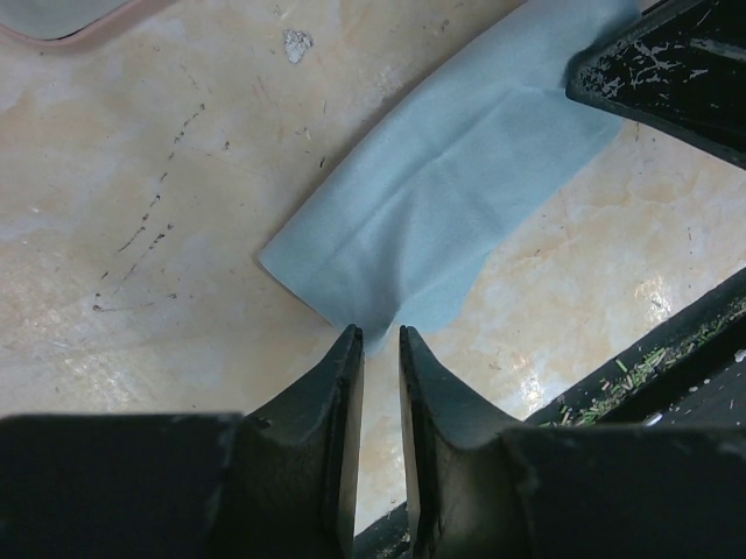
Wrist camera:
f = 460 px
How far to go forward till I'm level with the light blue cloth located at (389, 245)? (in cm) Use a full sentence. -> Looking down the gripper's axis, the fingertips are behind the light blue cloth by 2.5 cm.
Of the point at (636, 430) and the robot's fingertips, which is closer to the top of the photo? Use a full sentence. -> The robot's fingertips are closer to the top edge than the point at (636, 430).
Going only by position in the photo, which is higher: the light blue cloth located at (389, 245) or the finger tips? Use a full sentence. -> In the photo, the light blue cloth located at (389, 245) appears higher than the finger tips.
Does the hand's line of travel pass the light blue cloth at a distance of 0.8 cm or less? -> No.
